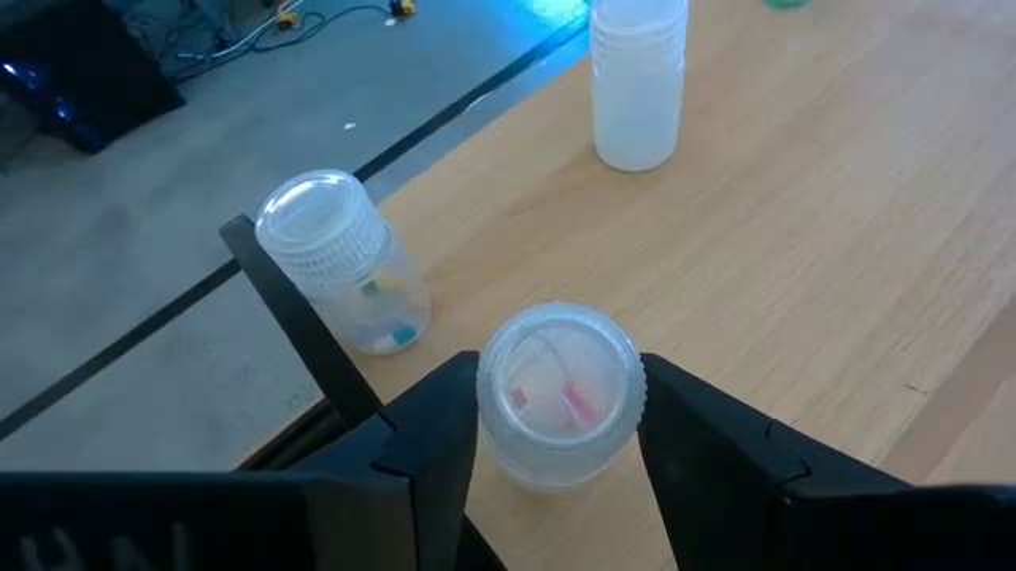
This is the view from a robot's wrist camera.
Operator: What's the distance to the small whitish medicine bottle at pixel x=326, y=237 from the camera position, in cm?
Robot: About 13.9 centimetres.
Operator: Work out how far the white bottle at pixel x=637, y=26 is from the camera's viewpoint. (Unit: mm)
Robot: About 164 millimetres.
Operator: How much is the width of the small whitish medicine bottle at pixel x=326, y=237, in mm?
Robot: About 32 millimetres.
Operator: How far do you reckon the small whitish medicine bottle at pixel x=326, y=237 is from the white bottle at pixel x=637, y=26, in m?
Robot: About 0.117 metres.
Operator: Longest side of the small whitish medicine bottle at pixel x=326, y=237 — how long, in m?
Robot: About 0.066 metres.
